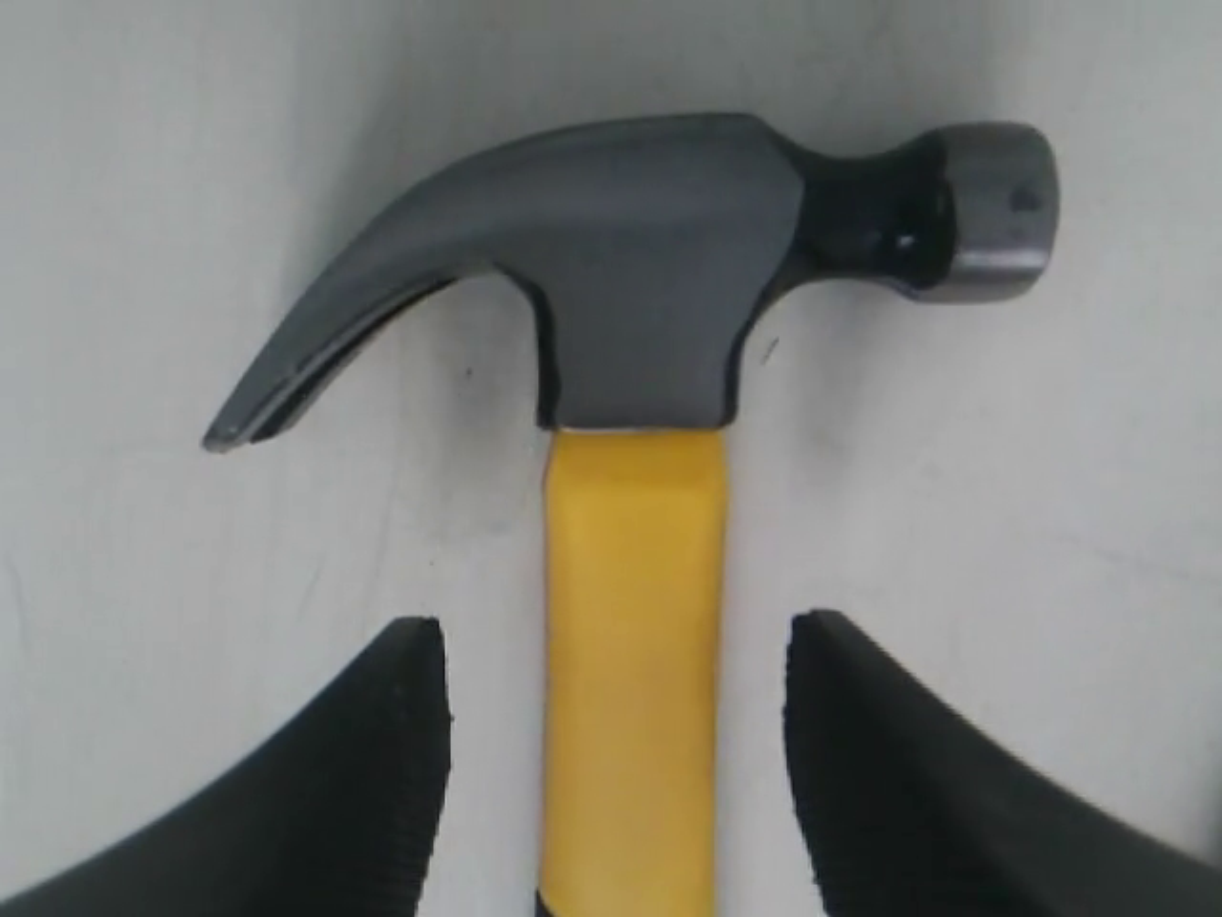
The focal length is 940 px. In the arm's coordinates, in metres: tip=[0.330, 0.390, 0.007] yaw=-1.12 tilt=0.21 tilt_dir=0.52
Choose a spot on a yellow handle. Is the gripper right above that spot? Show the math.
Yellow handle: at (634, 575)
Spot straight below the gripper: (619, 671)
Error right in the image ≈ 0.002 m
Error up in the image ≈ 0.013 m
Image right, in the arm's axes = (cos(yaw), sin(yaw)) = (cos(-1.12), sin(-1.12)) = (0.436, -0.900)
Image up, in the arm's axes = (-sin(yaw), cos(yaw)) = (0.900, 0.436)
Move = error right × image right + error up × image up = 0.002 × (0.436, -0.900) + 0.013 × (0.900, 0.436) = (0.013, 0.004) m
New position = tip + move = (0.330, 0.390) + (0.013, 0.004) = (0.343, 0.394) m
Distance to move = √(0.013² + 0.004²) = 0.014 m
Lined up (within 0.02 m)? 0.014 < 0.02, so yes
